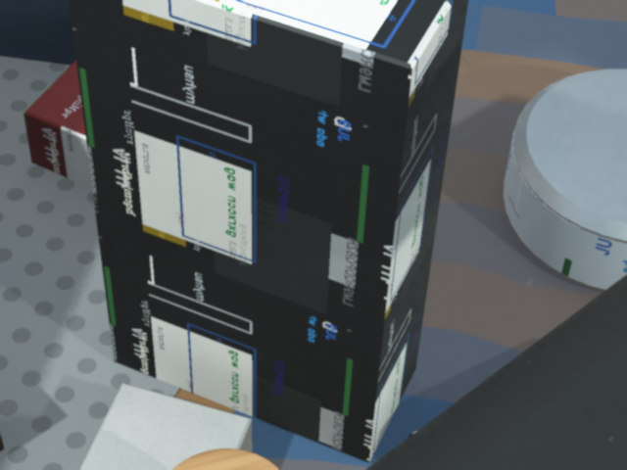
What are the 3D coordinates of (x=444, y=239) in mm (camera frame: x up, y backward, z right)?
(-2, -509, 47)

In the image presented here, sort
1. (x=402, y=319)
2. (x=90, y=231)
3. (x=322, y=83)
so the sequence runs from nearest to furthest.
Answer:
(x=322, y=83)
(x=402, y=319)
(x=90, y=231)

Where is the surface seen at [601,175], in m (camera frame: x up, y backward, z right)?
(0.020, -0.483, 0.097)

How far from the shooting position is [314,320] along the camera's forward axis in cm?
40.4

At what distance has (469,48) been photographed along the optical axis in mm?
577

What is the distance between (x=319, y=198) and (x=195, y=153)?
0.117 ft

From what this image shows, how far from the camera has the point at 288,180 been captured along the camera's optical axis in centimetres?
36.6

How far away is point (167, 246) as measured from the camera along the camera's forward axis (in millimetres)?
409

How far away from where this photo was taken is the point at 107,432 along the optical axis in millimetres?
427

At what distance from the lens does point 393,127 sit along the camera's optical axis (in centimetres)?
33.7

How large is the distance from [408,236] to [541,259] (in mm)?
128

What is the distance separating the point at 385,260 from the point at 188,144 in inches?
2.35

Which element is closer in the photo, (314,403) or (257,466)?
(257,466)

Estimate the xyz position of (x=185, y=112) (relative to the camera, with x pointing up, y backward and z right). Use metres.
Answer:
(0.031, -0.364, -0.033)

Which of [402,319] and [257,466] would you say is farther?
[402,319]

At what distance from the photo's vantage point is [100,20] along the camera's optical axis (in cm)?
35.4

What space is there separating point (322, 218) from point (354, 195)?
15 mm

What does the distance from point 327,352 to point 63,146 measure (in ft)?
0.489

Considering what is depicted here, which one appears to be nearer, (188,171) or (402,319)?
(188,171)

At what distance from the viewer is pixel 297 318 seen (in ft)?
1.334

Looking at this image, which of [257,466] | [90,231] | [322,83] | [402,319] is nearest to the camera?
[322,83]

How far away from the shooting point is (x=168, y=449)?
16.66 inches

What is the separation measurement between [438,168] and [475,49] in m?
0.199
